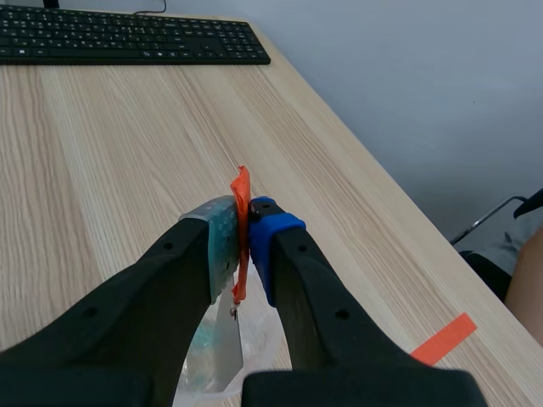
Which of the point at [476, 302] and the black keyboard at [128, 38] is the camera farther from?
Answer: The black keyboard at [128, 38] is more distant.
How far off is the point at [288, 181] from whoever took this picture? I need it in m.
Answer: The depth is 0.42 metres.
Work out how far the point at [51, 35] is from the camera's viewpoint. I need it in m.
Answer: I'd say 0.44 metres.
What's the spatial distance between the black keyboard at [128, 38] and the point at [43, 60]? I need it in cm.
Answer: Around 12 centimetres, point to point.
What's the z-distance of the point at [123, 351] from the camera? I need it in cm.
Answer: 6 centimetres from the camera.
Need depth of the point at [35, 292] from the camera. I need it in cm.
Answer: Roughly 26 centimetres from the viewpoint.
